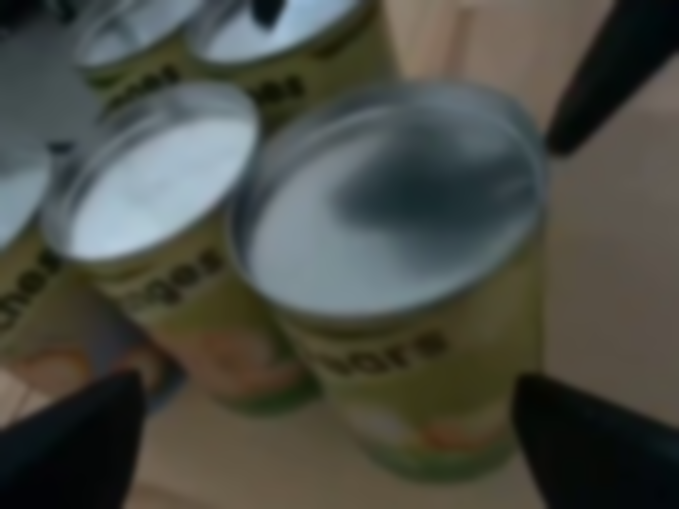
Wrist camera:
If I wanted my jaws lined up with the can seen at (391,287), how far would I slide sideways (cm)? 0.9 cm to the right
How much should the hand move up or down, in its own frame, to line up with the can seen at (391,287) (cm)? 2.2 cm up
